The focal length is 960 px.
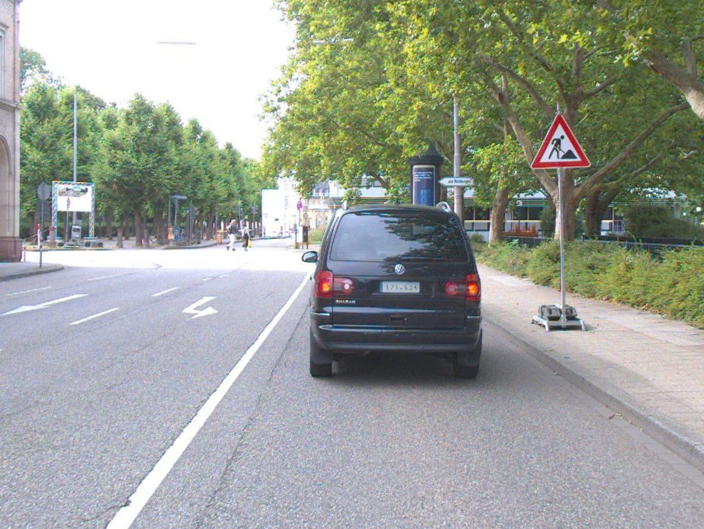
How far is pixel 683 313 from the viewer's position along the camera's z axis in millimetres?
14107

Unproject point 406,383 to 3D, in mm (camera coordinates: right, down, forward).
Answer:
(531, 1112, 9492)

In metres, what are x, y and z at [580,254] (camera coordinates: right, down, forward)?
(5.30, -0.23, 22.23)

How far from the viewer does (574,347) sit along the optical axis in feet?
38.1

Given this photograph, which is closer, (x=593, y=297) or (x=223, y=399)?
(x=223, y=399)

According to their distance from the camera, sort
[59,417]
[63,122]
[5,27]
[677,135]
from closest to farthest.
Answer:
1. [59,417]
2. [677,135]
3. [5,27]
4. [63,122]

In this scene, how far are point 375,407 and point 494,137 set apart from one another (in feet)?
105

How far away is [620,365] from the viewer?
10.0 m

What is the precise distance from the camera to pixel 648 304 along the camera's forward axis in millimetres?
16137

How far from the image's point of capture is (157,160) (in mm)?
61971

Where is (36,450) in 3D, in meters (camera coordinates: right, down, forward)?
(-2.10, 1.18, 6.50)

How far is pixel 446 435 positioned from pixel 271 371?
347 centimetres

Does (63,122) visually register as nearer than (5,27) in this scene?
No

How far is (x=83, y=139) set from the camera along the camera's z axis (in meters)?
72.2

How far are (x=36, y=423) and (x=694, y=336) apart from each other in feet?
27.1

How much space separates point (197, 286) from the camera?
2425 centimetres

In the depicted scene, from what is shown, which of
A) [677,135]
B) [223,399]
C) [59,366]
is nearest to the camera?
[223,399]

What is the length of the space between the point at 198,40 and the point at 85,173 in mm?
34294

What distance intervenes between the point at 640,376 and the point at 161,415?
4582 mm

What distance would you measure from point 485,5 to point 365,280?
47.0ft

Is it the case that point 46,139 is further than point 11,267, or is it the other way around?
point 46,139

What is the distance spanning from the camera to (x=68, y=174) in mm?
64951

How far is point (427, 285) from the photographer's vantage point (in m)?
8.94
